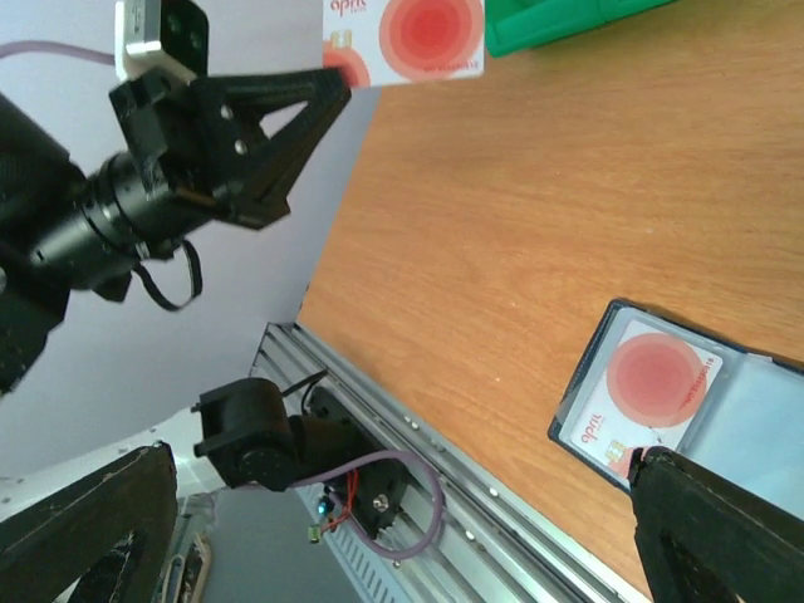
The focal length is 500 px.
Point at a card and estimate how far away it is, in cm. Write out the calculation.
Pixel: (383, 43)
Opposite edges: (323, 43), (484, 43)
Size in pixels = 484 − 323 = 161 px
Actual size ≈ 8.5 cm
Depth = focal length × actual size ÷ size in pixels = 500 × 8.5 ÷ 161 = 26.4 cm
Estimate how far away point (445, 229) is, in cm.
48.9
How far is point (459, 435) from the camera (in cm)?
40.5
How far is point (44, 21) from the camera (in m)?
0.535
